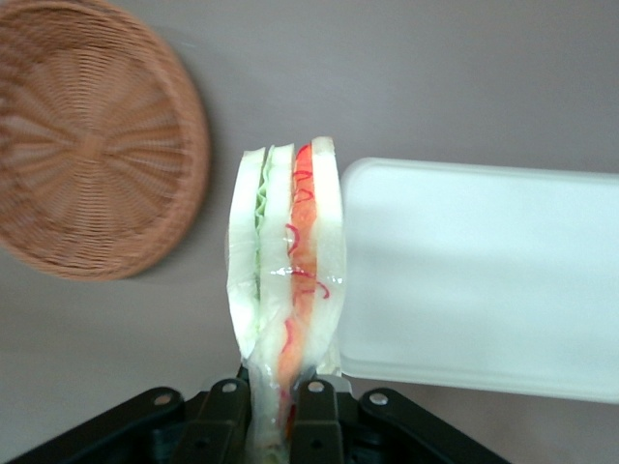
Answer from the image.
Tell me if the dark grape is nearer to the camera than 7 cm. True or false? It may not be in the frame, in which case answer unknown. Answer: unknown
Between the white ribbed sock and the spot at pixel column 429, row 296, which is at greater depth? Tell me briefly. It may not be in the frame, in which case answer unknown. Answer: unknown
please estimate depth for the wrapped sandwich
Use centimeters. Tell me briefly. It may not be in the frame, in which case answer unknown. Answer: Looks like 15.0 cm.
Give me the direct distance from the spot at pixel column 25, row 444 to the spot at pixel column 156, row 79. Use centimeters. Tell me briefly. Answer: roughly 53.8 cm
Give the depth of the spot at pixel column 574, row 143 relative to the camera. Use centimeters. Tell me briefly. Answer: Its depth is about 40.4 cm.
